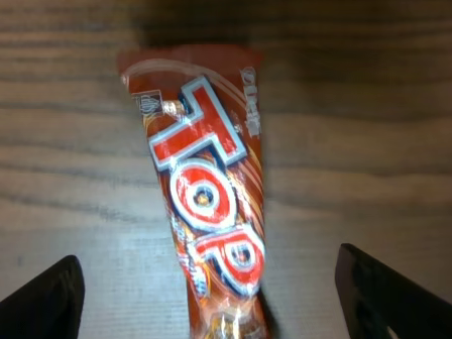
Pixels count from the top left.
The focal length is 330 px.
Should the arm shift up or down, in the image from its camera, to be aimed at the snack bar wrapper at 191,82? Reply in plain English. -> It's up.
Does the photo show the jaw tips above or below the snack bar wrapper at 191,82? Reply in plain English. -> In the photo, the jaw tips are below the snack bar wrapper at 191,82.
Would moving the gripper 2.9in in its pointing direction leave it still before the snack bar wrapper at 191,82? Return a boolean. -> false
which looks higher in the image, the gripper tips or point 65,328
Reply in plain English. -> In the image, the gripper tips appear higher than point 65,328.
